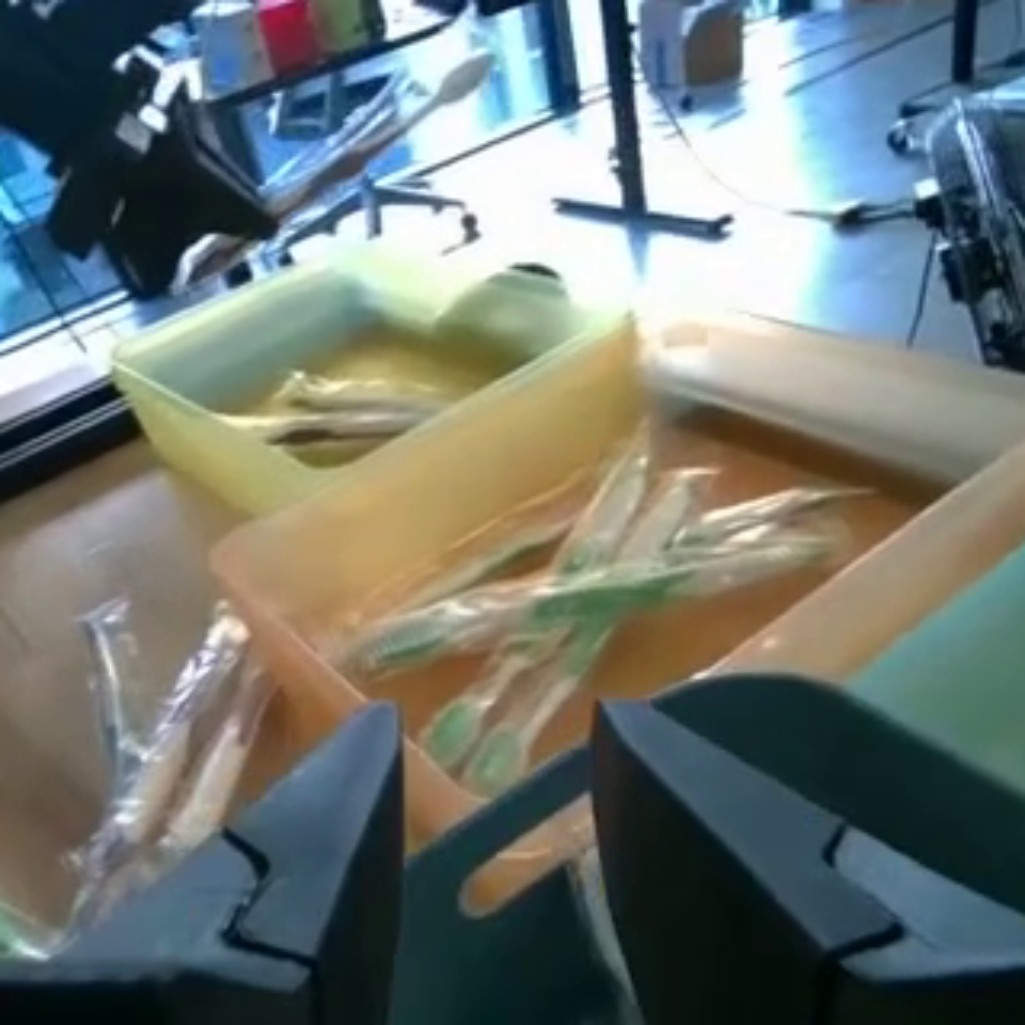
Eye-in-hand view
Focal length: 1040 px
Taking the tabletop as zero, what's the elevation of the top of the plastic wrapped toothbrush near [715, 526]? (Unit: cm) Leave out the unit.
1.9
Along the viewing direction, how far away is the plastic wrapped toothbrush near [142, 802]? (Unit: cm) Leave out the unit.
34.4
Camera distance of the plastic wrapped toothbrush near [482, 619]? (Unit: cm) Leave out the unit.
37.4
